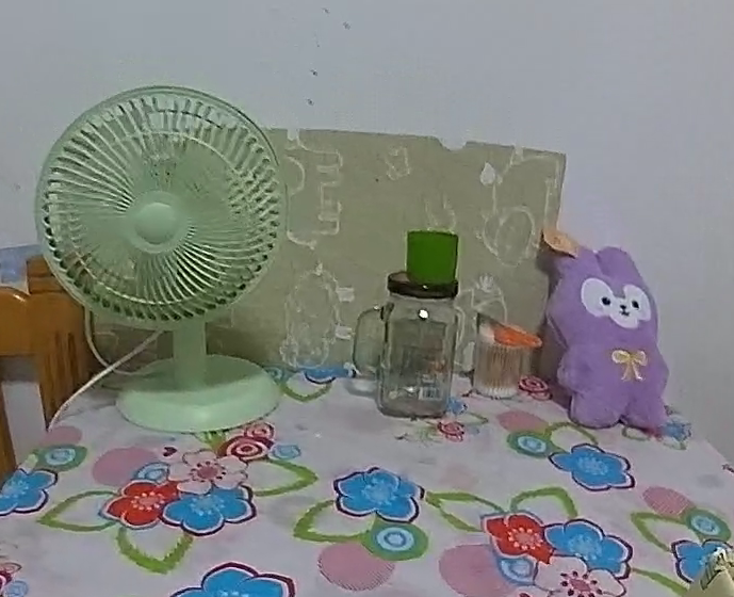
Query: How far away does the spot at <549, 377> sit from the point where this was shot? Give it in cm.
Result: 80.2 centimeters.
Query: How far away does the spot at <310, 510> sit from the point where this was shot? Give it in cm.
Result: 49.2 centimeters.
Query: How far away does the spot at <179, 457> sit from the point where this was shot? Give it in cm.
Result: 55.9 centimeters.
